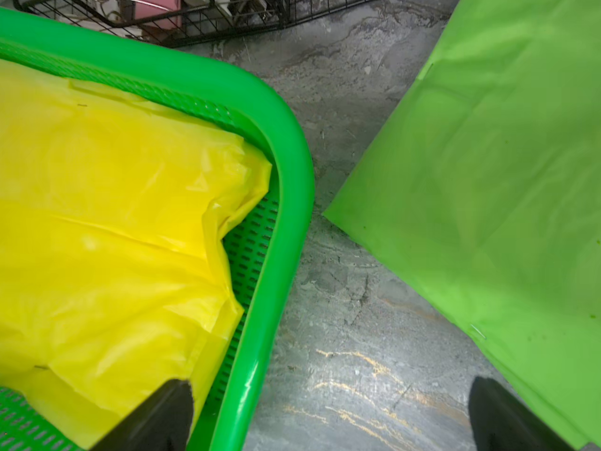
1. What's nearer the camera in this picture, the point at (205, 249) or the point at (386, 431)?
The point at (205, 249) is nearer.
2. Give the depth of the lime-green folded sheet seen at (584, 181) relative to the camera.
I'd say 0.154 meters.
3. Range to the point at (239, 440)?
Roughly 0.159 meters.
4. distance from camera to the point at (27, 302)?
0.221 meters from the camera.
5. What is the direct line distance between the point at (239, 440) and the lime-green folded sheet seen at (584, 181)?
Around 0.218 meters, point to point.
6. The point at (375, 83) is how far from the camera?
I'd say 0.242 meters.
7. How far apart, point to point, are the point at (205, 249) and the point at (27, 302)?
Just about 0.124 meters.
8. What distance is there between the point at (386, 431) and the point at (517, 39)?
About 0.259 meters apart.
